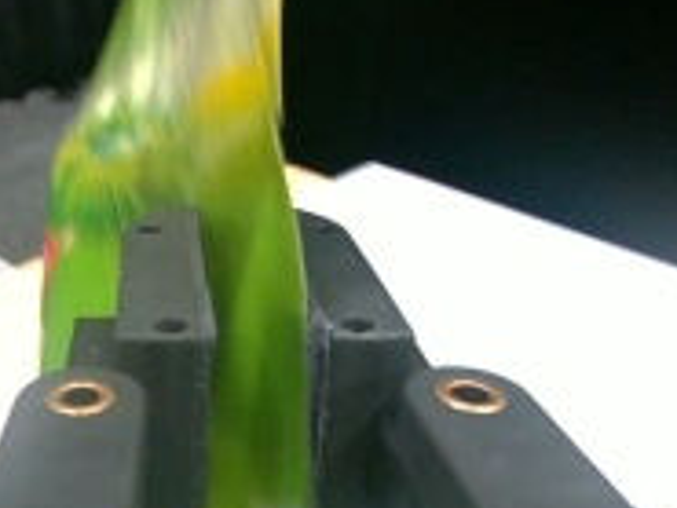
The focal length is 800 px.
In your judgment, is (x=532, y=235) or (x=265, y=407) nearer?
(x=265, y=407)

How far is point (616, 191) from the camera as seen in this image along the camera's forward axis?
3.723ft

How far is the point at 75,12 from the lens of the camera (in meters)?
2.403

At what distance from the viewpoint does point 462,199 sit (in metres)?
0.555

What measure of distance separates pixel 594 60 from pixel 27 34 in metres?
1.755

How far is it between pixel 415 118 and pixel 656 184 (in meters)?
0.359

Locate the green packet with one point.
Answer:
[225,228]

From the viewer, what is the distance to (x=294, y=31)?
1388 mm

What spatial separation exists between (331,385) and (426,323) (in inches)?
12.99

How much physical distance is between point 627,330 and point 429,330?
0.104m

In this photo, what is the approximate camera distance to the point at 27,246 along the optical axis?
65.31 inches

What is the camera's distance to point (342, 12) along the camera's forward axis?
132.5 centimetres

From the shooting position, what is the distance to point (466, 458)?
6.8cm

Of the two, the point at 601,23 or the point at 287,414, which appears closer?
the point at 287,414

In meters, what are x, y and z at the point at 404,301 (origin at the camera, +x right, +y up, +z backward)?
(0.032, -0.025, -0.426)

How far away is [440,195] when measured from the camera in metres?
0.555

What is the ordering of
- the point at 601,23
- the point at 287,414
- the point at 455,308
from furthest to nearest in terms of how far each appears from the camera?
the point at 601,23
the point at 455,308
the point at 287,414

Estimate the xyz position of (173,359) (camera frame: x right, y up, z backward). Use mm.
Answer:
(-16, -11, -77)
